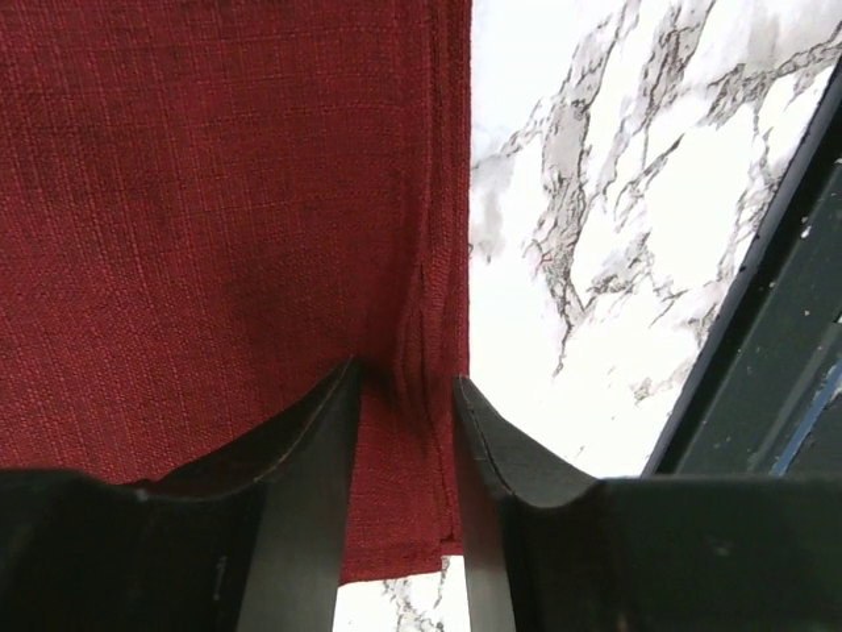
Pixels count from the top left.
**Question:** Are the gripper fingertips closer than 5 cm to the cloth at (234, 174)?
**Answer:** Nope.

